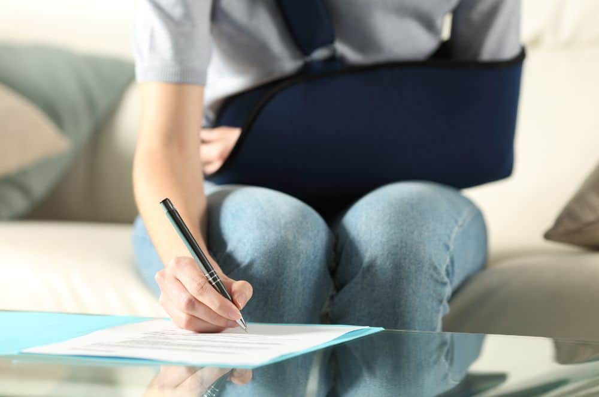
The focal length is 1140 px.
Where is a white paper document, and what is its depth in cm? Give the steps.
Location: (198, 343)
Endpoints: (23, 351), (366, 327)
Apparent size = sqrt((366 - 23)^2 + (351 - 327)^2) = 344 px
Physical size: about 29.1 cm
Depth = focal length * physical size / apparent size = 1140 * 29.1 / 344 = 96.4 cm
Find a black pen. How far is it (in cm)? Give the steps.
Location: (197, 252)
Endpoints: (163, 199), (246, 331)
Apparent size = sqrt((246 - 163)^2 + (331 - 199)^2) = 156 px
Physical size: about 14.5 cm
Depth = focal length * physical size / apparent size = 1140 * 14.5 / 156 = 106.0 cm
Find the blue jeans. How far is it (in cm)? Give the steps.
Location: (341, 253)
Endpoints: (135, 249), (485, 256)
Apparent size = sqrt((485 - 135)^2 + (256 - 249)^2) = 350 px
Physical size: about 36.5 cm
Depth = focal length * physical size / apparent size = 1140 * 36.5 / 350 = 118.9 cm
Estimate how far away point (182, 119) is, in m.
1.27
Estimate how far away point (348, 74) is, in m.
1.36
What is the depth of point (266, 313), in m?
1.15
